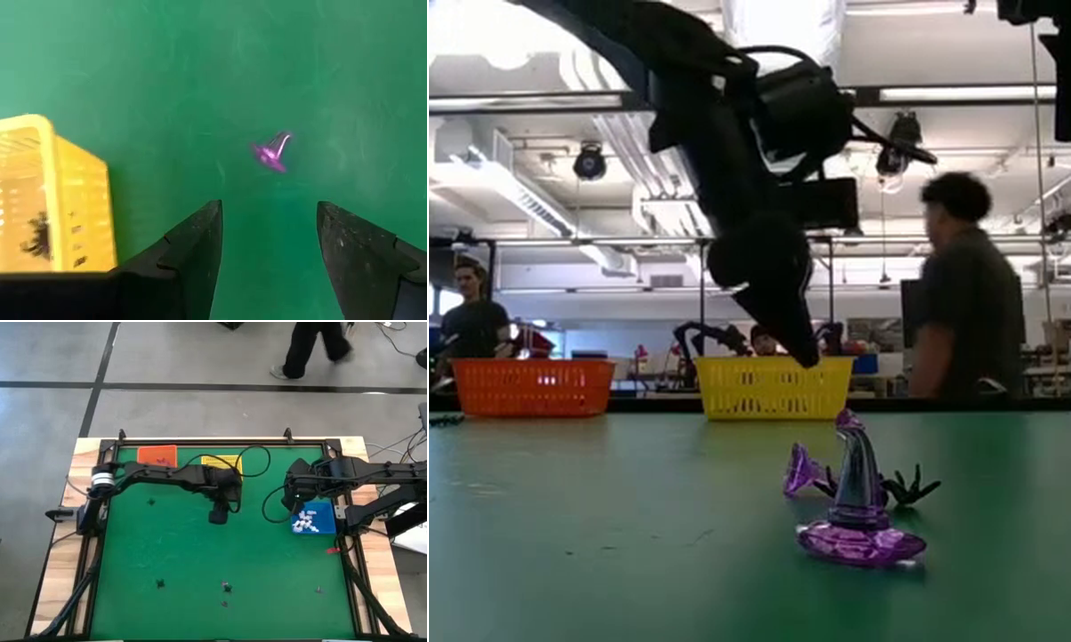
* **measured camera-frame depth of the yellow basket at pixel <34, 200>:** 169 millimeters.
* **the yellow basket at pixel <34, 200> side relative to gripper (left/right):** Left.
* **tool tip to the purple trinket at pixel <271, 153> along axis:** 53 millimeters.
